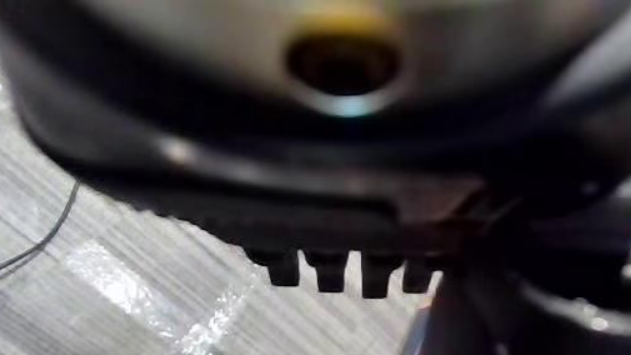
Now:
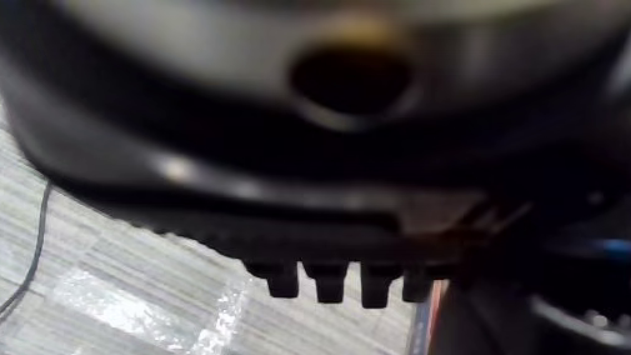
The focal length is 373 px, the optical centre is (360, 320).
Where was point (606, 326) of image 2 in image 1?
moved
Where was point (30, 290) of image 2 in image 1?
[45, 251]
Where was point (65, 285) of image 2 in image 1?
[79, 254]
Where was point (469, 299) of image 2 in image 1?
on the gripper
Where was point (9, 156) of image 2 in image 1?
hidden
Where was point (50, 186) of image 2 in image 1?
hidden
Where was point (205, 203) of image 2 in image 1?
on the gripper
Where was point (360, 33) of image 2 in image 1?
moved
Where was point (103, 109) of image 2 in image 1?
on the gripper
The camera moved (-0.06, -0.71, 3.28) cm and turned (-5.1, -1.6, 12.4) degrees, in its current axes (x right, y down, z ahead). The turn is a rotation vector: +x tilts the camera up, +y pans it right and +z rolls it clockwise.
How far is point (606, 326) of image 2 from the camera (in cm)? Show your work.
Same point in image 1: it moved, so can't triangulate
Depth by eye ~ 4.3 cm
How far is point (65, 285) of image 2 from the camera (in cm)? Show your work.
Same point in image 1: (79, 254)
Lens distortion: small
With the camera's turn undone = (79, 254) rotated by (5.1, 1.6, -12.4) degrees = (81, 282)
Shift in x = 81 - 65 = 16 px
Pixels from centre = 81 - 360 = -279 px
Depth = (focal length * move right - pixels from centre * move ahead) / shift = (373 * (-0.06) - (-279) * 3.28) / 16 = (-22.38 - (-915.12)) / 16 = 892.74 / 16 = 55.8 cm
